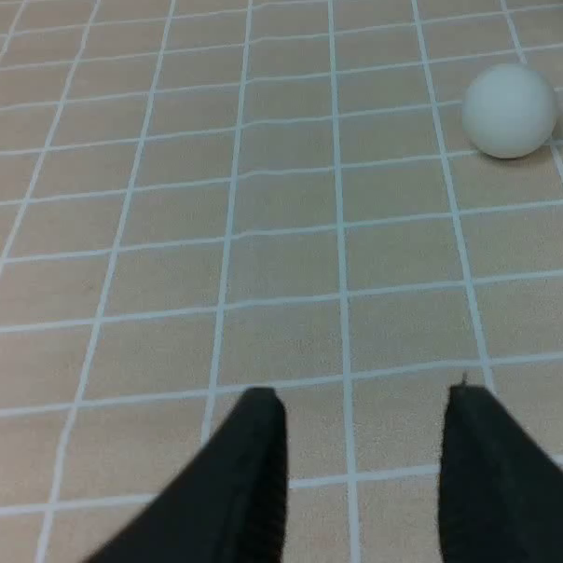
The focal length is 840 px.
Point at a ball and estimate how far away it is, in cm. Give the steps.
Position in the image: (511, 107)
Opposite edges: (461, 110), (556, 110)
Size in pixels = 556 − 461 = 95 px
Physical size ≈ 4.0 cm
Distance = focal length × physical size ÷ size in pixels = 840 × 4.0 ÷ 95 = 35.4 cm
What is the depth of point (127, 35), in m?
0.49
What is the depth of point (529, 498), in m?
0.09
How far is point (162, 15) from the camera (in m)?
0.50
